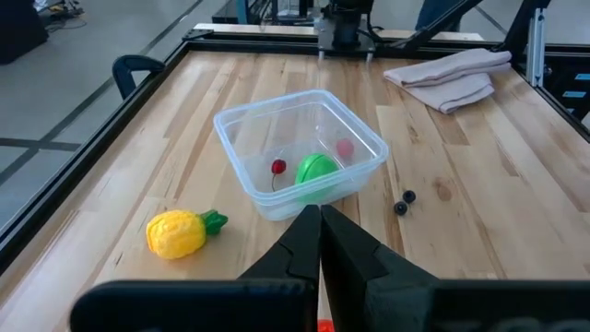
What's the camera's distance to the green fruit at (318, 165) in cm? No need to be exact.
35 centimetres.
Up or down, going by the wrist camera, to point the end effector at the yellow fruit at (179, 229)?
Down.
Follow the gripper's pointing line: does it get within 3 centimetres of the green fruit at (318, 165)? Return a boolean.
False
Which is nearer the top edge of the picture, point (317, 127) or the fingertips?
Point (317, 127) is closer to the top edge than the fingertips.
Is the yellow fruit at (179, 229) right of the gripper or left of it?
Left.
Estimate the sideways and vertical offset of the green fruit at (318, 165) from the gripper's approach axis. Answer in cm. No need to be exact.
Right 1 centimetre, down 6 centimetres.
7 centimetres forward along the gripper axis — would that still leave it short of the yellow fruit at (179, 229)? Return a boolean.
True
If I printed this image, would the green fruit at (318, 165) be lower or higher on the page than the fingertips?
In the image, the green fruit at (318, 165) appears higher than the fingertips.
